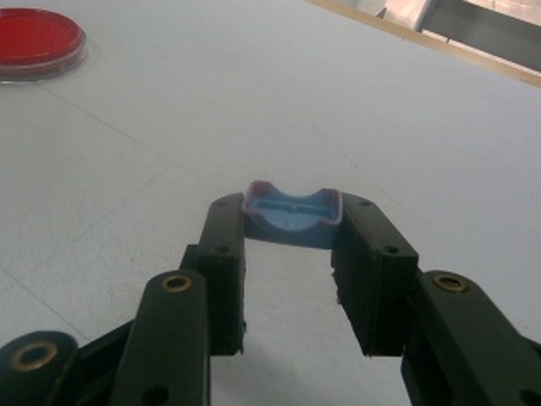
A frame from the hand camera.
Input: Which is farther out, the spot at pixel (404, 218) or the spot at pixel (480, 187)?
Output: The spot at pixel (480, 187).
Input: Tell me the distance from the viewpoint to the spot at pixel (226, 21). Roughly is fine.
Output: 34 centimetres.
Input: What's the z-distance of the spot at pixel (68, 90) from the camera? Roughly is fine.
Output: 23 centimetres.
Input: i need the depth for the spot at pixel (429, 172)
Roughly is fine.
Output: 24 centimetres.
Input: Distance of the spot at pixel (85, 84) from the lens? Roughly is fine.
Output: 23 centimetres.
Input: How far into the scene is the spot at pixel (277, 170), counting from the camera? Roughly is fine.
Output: 21 centimetres.
